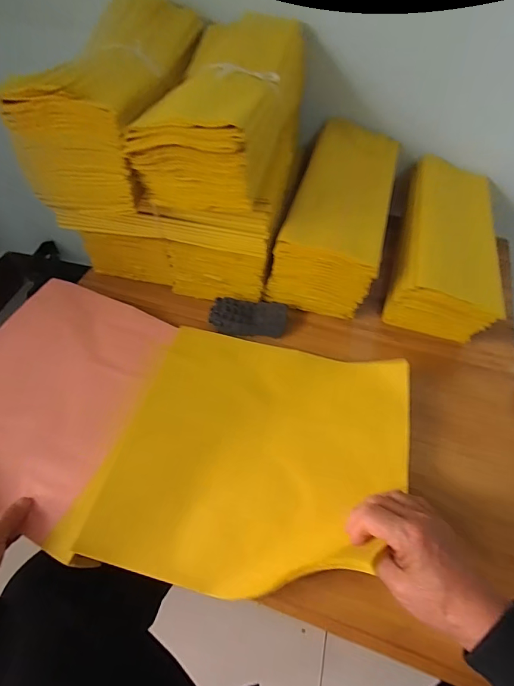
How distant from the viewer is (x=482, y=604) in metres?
0.282

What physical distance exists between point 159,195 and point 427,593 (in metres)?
0.486

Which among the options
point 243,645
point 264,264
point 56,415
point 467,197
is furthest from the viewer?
point 243,645

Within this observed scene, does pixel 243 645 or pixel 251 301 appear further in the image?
pixel 243 645

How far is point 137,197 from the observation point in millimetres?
468

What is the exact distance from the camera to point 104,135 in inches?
16.37

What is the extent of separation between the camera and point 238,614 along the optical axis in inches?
28.53

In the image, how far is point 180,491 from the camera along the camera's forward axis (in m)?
0.413

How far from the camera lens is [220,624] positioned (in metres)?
0.710

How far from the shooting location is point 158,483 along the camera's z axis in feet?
1.359

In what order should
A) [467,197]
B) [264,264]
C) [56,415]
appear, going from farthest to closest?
[467,197] → [264,264] → [56,415]

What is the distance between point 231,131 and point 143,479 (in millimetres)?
376

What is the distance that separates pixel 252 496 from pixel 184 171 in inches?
14.60

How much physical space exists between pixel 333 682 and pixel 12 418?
27.84 inches

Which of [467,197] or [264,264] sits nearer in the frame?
[264,264]

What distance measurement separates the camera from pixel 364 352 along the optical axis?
1.795 ft

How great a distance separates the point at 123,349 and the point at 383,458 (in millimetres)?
366

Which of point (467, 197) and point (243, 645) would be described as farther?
point (243, 645)

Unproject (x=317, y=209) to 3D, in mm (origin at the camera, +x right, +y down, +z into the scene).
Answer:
(83, -182, 519)

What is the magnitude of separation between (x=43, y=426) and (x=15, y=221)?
37.05 inches

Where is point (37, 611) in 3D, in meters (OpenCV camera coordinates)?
(-0.241, 0.296, 0.417)

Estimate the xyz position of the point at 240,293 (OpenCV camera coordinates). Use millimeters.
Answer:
(-25, -75, 580)

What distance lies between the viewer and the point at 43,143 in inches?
17.36
